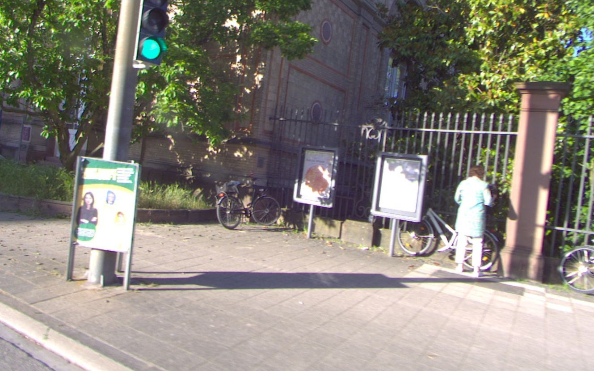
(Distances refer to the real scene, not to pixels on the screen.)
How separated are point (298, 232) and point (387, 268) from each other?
2.69 m

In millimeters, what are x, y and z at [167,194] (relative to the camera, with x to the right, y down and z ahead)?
(-2697, 171, 9014)

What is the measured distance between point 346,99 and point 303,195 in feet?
17.9

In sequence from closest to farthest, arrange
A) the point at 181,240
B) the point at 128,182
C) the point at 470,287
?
1. the point at 128,182
2. the point at 470,287
3. the point at 181,240

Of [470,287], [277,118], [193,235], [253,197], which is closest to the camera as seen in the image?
[470,287]

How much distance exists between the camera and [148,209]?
8147mm

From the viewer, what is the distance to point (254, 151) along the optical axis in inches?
391

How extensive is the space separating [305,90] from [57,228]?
6916 mm

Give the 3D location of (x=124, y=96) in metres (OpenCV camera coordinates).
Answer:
(-1.78, -0.88, 4.40)

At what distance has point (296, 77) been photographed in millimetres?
11148

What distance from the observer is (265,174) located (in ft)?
33.7

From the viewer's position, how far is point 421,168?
7.93m

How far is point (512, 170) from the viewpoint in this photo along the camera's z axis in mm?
9123

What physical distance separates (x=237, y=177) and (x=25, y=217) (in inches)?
171

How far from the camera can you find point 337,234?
924cm

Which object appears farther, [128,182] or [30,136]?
[30,136]

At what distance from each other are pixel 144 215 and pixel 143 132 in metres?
2.35

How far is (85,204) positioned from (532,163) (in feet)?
22.2

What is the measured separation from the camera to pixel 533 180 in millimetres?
7451

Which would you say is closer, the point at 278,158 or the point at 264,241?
the point at 264,241

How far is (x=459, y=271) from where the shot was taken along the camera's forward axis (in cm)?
757

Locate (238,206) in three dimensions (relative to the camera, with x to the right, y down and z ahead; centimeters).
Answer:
(-117, 40, 871)

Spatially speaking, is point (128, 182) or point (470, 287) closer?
point (128, 182)
